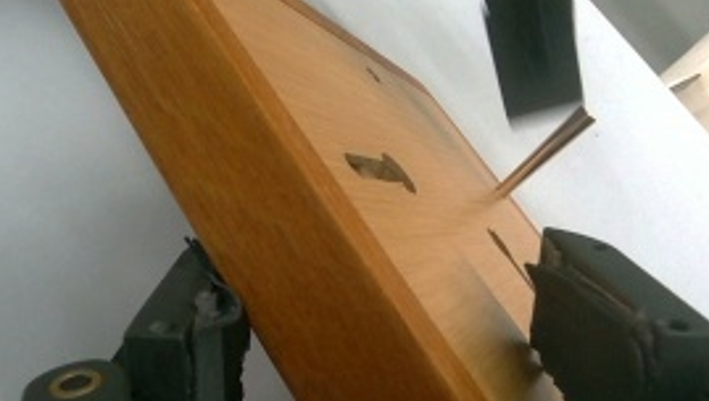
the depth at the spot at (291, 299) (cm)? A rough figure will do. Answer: about 7 cm
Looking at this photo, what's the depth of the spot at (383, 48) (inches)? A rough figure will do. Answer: about 11 in
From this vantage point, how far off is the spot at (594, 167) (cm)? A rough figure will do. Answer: about 31 cm
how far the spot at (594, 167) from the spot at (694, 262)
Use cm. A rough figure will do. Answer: about 7 cm
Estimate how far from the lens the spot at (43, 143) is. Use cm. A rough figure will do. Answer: about 17 cm
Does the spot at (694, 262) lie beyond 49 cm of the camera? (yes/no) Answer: no
